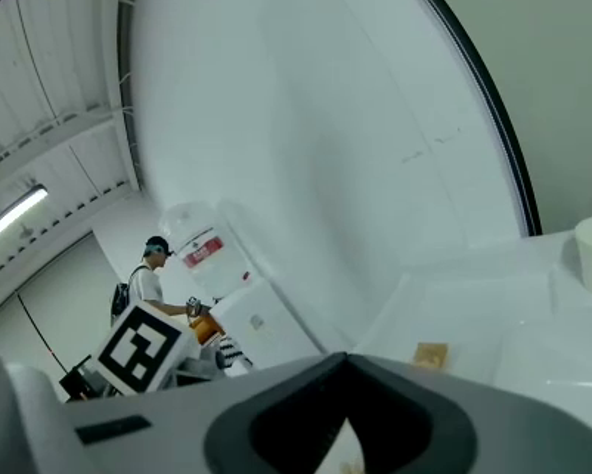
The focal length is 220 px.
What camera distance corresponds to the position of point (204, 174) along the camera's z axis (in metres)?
1.051

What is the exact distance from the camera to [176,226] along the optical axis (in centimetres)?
96.5

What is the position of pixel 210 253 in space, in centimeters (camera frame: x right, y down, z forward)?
(-36.3, 6.6, 96.3)

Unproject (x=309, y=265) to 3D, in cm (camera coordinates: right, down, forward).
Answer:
(4.2, 9.3, 74.6)

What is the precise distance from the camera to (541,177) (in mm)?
251

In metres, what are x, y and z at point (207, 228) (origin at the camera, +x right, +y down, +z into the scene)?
(-0.382, -0.039, 0.981)

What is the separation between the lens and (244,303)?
3.146 ft

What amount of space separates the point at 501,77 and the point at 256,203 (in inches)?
29.97

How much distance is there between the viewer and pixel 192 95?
0.808 metres

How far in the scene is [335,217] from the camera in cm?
54.0

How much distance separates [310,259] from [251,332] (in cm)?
48.2

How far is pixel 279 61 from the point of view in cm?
43.8

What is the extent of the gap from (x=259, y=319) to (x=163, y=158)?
1342 millimetres

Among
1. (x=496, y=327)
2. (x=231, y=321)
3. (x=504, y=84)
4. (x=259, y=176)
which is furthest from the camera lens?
(x=231, y=321)

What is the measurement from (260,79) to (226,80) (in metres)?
0.174

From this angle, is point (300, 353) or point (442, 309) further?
point (300, 353)

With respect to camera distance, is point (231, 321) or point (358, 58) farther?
point (231, 321)

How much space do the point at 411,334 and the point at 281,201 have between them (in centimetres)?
51.1

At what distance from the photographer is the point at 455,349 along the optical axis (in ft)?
0.759

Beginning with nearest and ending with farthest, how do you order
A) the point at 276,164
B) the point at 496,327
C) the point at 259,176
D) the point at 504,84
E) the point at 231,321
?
the point at 496,327 < the point at 504,84 < the point at 276,164 < the point at 259,176 < the point at 231,321

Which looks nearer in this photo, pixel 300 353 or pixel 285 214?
pixel 285 214

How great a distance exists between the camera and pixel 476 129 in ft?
0.755

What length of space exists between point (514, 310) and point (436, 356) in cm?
13.3
